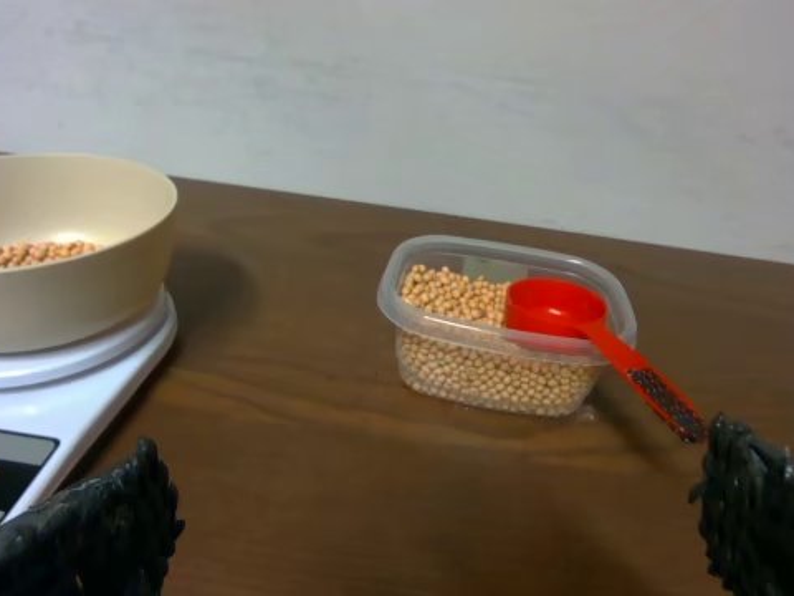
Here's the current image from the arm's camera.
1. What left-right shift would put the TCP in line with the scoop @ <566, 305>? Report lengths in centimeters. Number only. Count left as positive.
-9.5
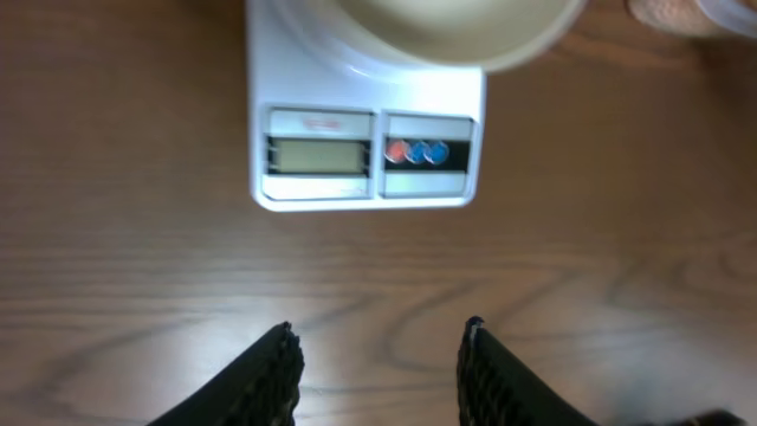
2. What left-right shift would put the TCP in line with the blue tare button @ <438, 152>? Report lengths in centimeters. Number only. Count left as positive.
-3.9
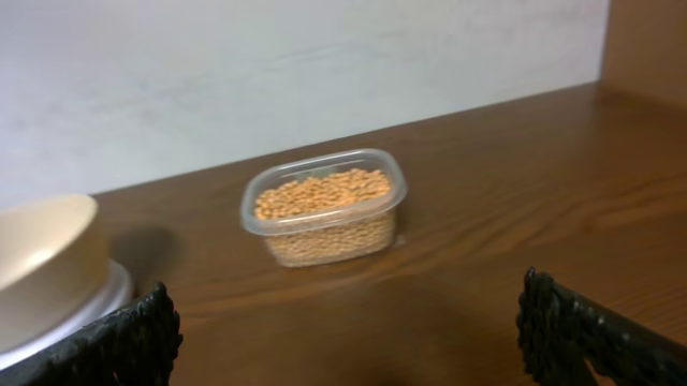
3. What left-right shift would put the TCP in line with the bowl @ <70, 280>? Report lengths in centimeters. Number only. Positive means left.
22.6
